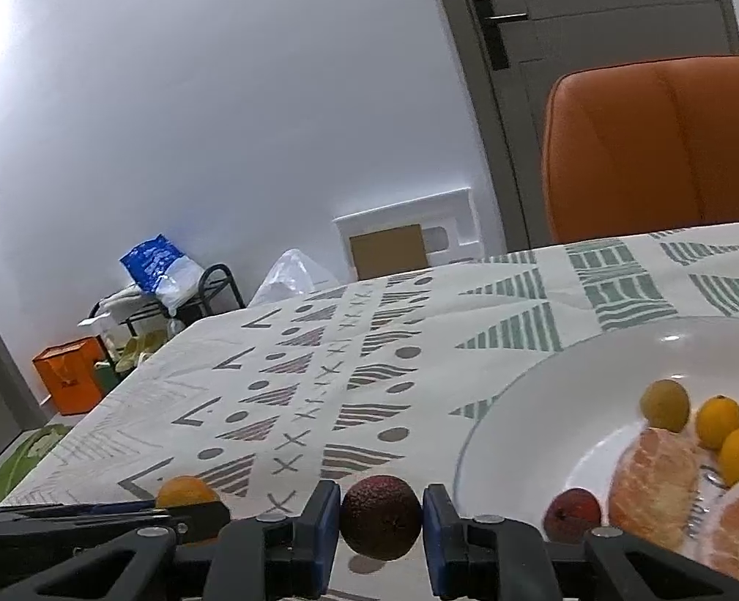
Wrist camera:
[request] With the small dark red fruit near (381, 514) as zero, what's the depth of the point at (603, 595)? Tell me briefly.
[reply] Around -5.0 cm, I think.
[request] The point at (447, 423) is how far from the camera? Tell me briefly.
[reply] 30.2 cm or so.
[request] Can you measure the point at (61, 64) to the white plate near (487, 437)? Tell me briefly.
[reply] roughly 226.9 cm
